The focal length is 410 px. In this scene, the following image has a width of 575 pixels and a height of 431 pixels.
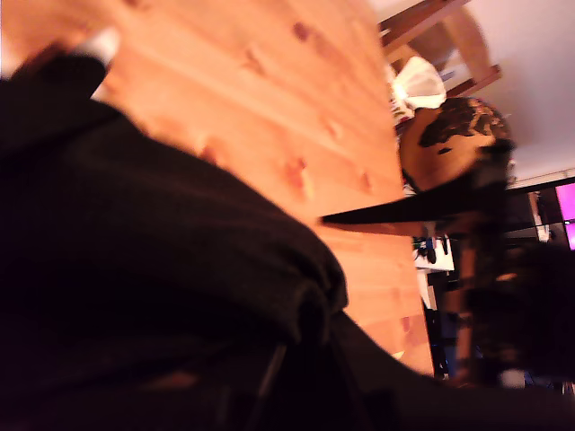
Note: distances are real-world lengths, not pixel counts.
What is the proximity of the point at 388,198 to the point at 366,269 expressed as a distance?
0.177 meters

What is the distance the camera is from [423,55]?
97.1 cm

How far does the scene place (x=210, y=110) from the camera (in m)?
0.373

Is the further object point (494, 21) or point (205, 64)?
point (494, 21)

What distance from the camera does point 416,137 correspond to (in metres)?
0.925

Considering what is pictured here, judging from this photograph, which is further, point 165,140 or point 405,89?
point 405,89

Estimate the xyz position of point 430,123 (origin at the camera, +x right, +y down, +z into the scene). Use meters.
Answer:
(0.296, -0.223, 0.909)

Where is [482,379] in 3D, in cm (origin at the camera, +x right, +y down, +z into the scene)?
(9.1, 7.7, 20.1)

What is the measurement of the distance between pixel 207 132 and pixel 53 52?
0.427ft

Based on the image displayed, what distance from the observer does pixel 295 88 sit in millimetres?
509

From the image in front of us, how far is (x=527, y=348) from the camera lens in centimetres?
18.7

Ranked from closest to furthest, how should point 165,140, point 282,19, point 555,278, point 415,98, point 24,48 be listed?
point 555,278
point 24,48
point 165,140
point 282,19
point 415,98

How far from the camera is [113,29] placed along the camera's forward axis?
0.305 m

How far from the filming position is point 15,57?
243 millimetres

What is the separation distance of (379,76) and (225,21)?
43.6 centimetres

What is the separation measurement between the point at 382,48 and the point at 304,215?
541mm

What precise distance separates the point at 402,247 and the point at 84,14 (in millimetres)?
562

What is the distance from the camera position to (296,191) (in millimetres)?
465

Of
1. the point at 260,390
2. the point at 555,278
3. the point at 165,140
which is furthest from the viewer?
the point at 165,140

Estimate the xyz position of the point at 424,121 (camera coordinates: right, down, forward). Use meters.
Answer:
(0.286, -0.231, 0.921)

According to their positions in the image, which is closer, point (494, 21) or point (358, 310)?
point (358, 310)

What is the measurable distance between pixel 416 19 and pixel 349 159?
1.442ft

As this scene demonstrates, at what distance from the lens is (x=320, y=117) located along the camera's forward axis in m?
0.550
